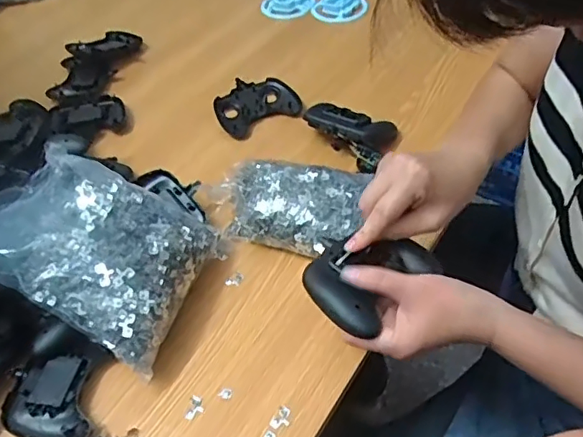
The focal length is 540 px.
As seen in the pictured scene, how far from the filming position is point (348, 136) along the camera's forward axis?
2.300 ft

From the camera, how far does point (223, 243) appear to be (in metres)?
0.629

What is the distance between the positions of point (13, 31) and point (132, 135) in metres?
0.481

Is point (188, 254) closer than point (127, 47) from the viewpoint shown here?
Yes

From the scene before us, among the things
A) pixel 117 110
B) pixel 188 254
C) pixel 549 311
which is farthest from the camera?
pixel 117 110

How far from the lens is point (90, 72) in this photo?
2.931ft

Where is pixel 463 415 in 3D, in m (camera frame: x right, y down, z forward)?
(0.215, 0.246, 0.671)

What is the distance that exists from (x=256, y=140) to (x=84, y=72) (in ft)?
1.146

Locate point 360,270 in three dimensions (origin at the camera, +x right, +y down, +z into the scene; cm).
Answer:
(5.8, 4.4, 45.7)

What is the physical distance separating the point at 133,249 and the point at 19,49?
0.741m

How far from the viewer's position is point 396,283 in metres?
0.449

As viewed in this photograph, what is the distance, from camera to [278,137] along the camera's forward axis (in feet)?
2.523

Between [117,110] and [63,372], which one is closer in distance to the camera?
[63,372]

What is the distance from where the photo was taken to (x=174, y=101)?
0.829 meters

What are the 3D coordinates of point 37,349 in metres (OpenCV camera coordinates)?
(-0.257, 0.133, 0.537)

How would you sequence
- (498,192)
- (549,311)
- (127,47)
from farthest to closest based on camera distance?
1. (498,192)
2. (127,47)
3. (549,311)

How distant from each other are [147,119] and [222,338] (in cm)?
41.0

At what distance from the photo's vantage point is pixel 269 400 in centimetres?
50.7

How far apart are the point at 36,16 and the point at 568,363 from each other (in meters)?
1.124

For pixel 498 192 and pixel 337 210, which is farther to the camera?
pixel 498 192

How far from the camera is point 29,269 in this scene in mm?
519

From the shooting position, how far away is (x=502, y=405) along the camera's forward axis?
65.9 cm

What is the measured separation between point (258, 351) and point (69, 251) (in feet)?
0.689
